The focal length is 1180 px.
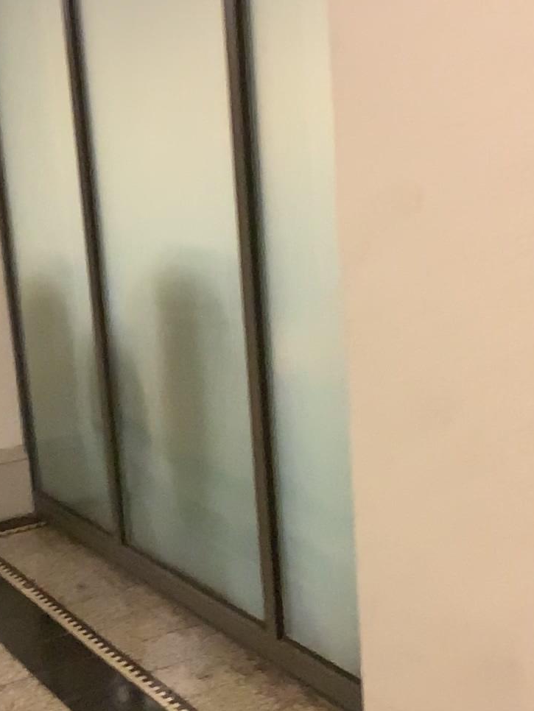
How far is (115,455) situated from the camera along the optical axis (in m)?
4.02

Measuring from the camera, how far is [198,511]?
3493mm

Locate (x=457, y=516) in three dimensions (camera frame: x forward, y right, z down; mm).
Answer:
(1957, 315, 267)

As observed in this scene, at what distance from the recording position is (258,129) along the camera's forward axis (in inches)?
115

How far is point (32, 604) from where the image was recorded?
3.79m

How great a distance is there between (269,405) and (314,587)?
0.48 metres

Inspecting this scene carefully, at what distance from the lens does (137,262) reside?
11.8 feet

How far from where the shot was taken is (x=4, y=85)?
4410 mm

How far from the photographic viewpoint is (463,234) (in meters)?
1.84

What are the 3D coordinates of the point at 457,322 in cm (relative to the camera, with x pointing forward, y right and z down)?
(188, 30, -5)

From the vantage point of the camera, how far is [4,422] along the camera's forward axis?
4.69m

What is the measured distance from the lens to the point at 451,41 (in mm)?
1788

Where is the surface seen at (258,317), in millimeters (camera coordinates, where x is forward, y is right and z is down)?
(3048, -22, -98)
